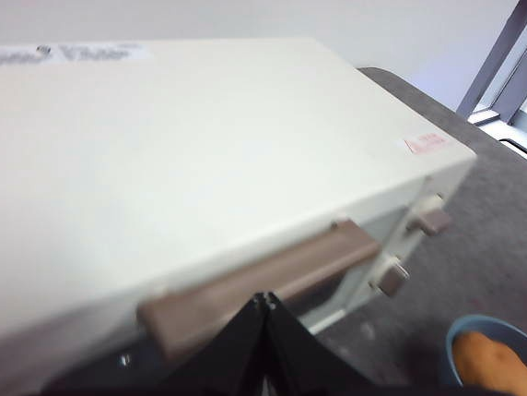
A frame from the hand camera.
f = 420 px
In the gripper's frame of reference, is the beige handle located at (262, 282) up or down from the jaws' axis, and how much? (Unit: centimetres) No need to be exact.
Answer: Down by 3 centimeters
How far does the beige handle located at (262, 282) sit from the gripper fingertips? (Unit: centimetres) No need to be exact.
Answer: About 8 centimeters
